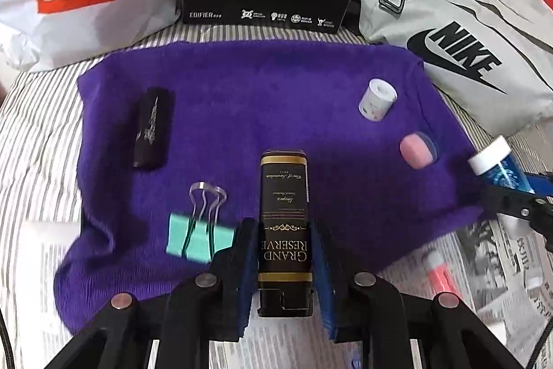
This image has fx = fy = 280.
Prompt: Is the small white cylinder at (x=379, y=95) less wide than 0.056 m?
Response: Yes.

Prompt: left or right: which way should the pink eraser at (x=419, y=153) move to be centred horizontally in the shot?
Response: Left.

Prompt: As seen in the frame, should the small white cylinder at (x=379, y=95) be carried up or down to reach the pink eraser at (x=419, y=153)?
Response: Down.

